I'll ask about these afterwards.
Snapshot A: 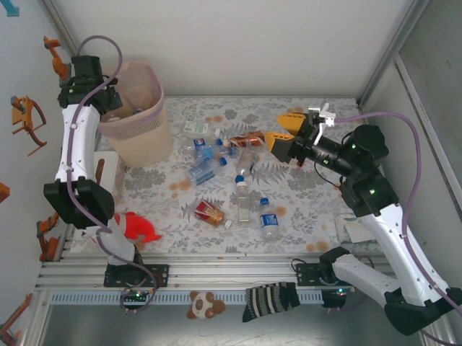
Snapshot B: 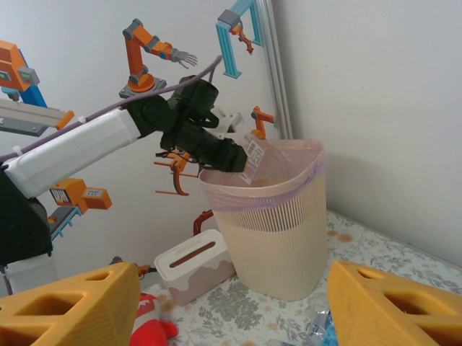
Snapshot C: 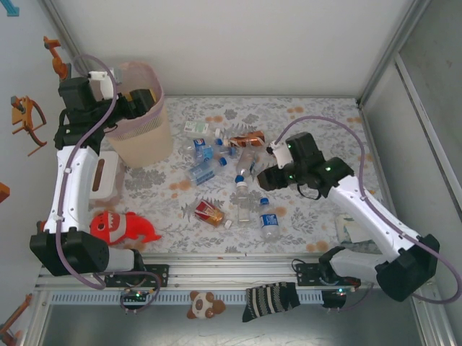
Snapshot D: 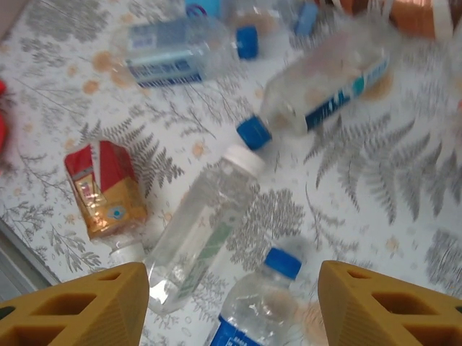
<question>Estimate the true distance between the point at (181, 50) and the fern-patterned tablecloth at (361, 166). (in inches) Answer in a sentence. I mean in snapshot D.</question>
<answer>I get 8.3 inches.</answer>
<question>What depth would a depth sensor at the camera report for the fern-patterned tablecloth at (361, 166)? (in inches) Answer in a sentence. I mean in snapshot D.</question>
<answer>The depth is 10.7 inches.</answer>
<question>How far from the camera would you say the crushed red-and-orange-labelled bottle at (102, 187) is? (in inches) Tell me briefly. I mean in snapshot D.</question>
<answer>Approximately 10.9 inches.</answer>
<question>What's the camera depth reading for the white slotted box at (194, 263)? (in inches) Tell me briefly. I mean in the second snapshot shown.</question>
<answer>Somewhere near 27.1 inches.</answer>
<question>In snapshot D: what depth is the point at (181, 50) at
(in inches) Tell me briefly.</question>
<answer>Roughly 11.3 inches.</answer>
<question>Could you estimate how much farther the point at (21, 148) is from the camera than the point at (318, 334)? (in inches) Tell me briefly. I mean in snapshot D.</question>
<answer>Roughly 5.2 inches farther from the camera.</answer>
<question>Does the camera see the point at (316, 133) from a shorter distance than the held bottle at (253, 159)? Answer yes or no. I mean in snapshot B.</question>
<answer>no</answer>
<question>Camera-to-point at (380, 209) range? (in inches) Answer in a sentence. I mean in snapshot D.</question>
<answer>It's about 10.3 inches away.</answer>
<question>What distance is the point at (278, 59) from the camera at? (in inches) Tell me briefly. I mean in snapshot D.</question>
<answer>Somewhere near 12.4 inches.</answer>
